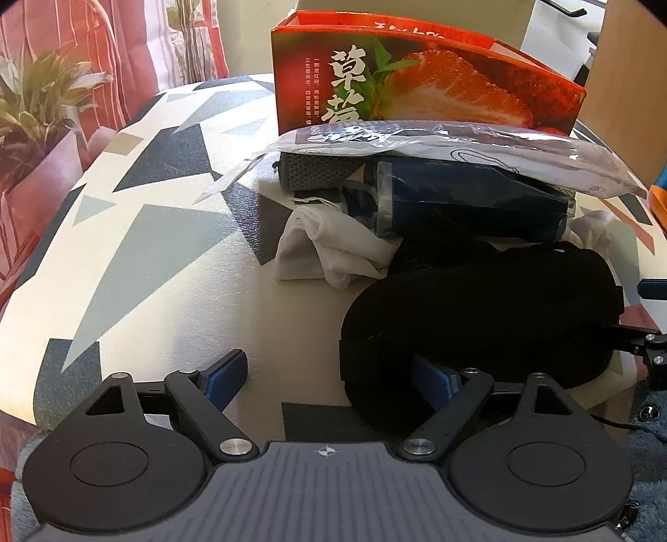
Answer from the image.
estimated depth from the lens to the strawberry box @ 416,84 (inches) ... 8.4
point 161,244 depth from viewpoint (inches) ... 8.4
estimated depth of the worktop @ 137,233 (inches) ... 8.7
